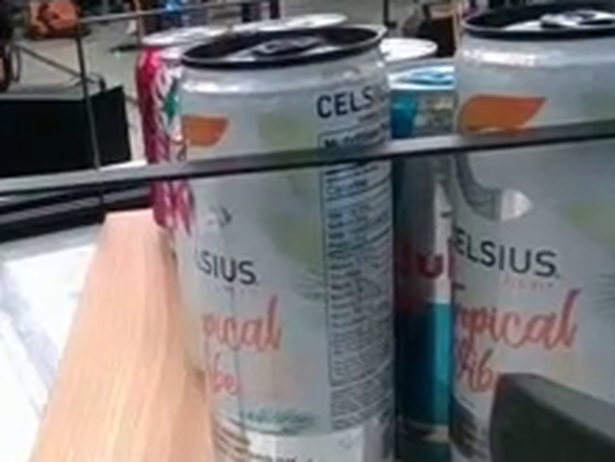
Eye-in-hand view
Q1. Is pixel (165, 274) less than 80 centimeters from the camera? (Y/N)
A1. Y

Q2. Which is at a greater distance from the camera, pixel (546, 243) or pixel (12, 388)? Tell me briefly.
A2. Of pixel (546, 243) and pixel (12, 388), the camera is farther from pixel (12, 388).

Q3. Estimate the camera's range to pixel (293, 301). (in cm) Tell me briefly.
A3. Relative to the camera, pixel (293, 301) sits at a depth of 25 centimeters.

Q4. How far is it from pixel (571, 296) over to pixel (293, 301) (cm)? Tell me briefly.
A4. distance from pixel (571, 296) to pixel (293, 301) is roughly 7 centimeters

